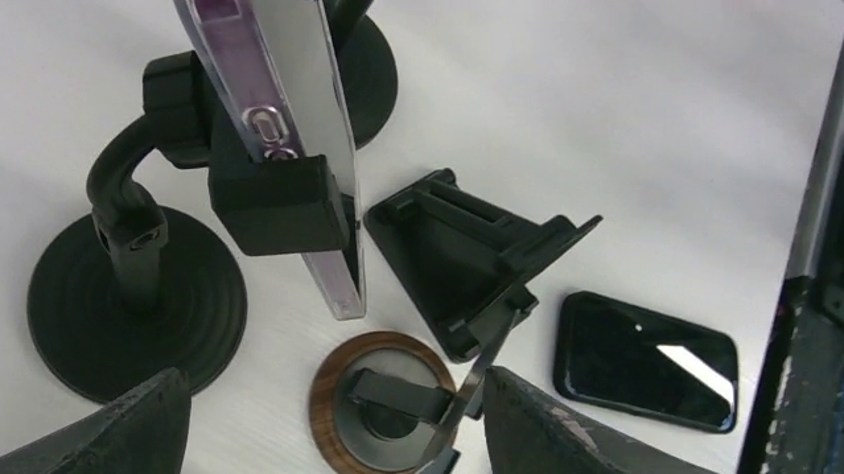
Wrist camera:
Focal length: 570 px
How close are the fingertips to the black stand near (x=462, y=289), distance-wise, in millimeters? 228 millimeters
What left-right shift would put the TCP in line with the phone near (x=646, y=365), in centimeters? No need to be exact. 21 centimeters right
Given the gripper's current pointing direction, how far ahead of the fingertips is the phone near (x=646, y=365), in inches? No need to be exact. 5 inches
